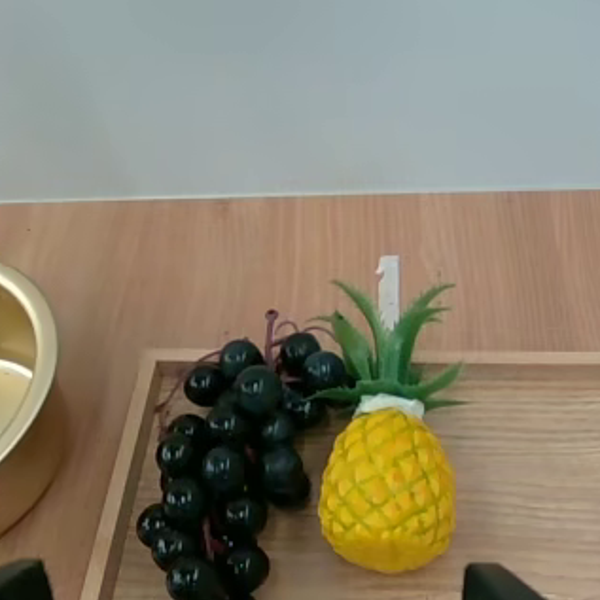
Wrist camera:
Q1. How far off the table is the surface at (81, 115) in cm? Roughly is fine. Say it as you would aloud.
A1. Seven centimetres.

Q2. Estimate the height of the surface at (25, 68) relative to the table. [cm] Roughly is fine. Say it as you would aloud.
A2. Ten centimetres.

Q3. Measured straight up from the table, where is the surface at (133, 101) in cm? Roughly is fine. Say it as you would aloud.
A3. Seven centimetres.

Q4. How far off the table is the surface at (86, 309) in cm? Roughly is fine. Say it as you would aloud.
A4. Zero centimetres.

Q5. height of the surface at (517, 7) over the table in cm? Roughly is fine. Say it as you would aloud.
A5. Twelve centimetres.

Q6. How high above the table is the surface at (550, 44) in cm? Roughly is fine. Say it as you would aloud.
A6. Ten centimetres.

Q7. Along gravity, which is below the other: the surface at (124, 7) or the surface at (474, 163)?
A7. The surface at (474, 163).

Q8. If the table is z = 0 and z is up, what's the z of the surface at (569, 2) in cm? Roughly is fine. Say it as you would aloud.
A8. Twelve centimetres.

